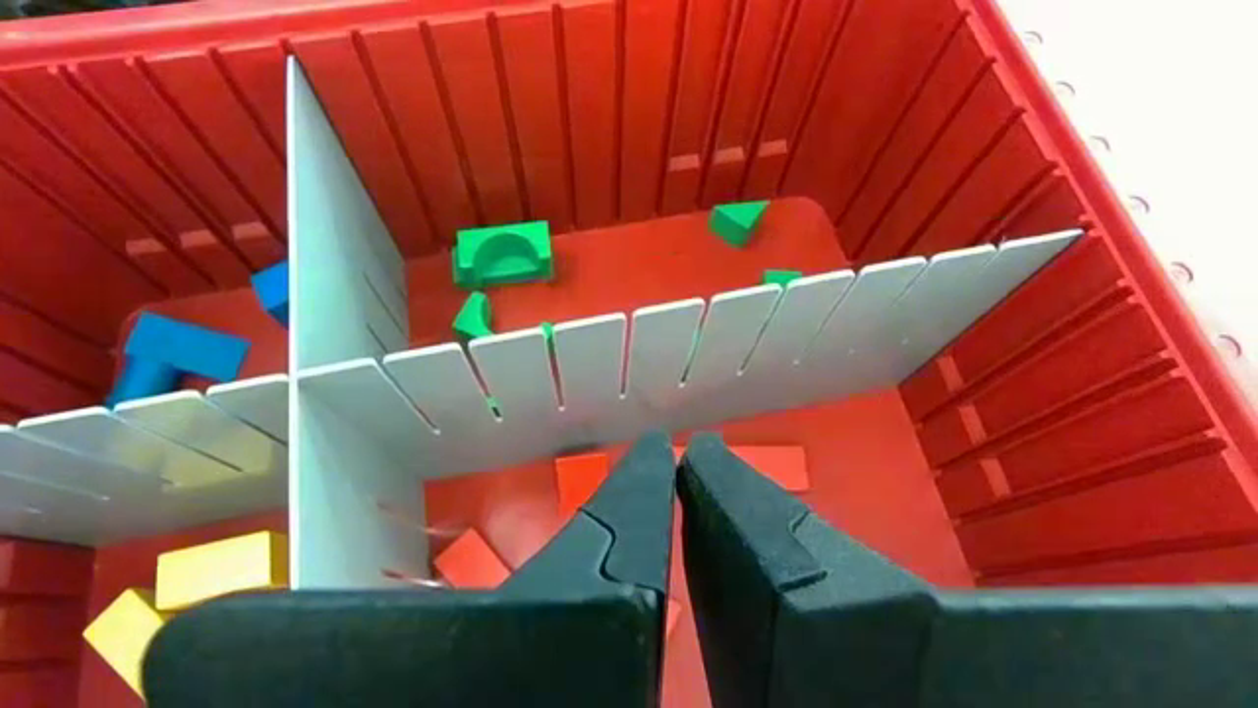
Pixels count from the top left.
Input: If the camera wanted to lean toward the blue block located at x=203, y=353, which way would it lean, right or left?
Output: Left
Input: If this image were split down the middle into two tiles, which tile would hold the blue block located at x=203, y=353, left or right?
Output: Left
